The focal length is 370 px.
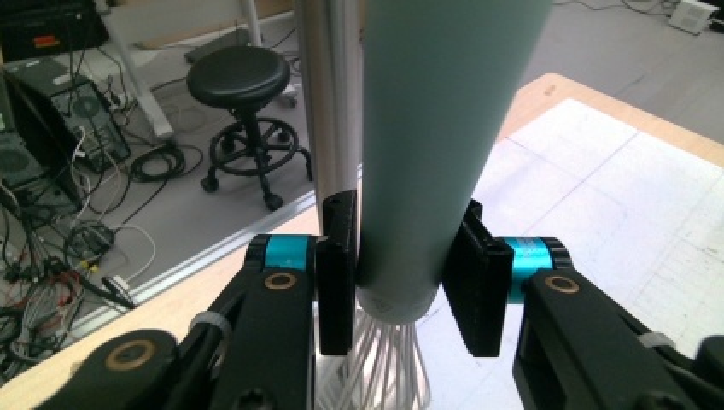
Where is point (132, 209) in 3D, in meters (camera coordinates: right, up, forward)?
(-0.847, -0.016, 1.356)

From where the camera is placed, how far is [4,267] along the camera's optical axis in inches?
46.94

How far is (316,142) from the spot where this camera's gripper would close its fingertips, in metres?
0.049

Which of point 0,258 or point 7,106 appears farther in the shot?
point 0,258

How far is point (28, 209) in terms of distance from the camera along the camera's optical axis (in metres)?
1.194

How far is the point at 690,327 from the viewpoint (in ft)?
1.264

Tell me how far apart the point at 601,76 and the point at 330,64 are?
2.390 meters

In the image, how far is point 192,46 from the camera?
218.3 cm

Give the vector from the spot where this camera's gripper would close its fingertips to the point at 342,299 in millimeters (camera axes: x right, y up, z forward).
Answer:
(-14, -13, -35)

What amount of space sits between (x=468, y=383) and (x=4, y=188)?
1.419 m

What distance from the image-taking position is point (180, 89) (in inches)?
74.38

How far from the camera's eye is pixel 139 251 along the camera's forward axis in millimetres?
1238

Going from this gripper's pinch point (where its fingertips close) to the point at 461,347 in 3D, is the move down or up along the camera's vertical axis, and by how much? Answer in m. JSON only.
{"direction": "down", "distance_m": 0.134}

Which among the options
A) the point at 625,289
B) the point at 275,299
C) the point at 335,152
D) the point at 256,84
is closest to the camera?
the point at 275,299

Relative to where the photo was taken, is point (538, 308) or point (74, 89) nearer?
point (538, 308)

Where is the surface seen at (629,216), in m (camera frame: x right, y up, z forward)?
(0.354, -0.015, 0.487)

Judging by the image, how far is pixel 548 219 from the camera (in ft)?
1.577

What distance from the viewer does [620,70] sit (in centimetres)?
204.2

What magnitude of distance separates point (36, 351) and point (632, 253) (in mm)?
1410

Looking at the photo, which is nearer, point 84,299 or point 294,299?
point 294,299

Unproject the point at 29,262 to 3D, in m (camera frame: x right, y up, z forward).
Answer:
(-1.080, -0.186, 1.194)

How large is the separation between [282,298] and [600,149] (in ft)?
2.149

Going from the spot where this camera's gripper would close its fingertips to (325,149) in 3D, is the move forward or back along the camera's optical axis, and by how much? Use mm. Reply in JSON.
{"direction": "forward", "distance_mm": 26}

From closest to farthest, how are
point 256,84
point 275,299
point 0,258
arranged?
point 275,299 → point 256,84 → point 0,258

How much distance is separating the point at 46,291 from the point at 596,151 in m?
1.503

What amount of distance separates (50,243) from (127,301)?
1.245ft

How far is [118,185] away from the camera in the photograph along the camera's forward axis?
1435mm
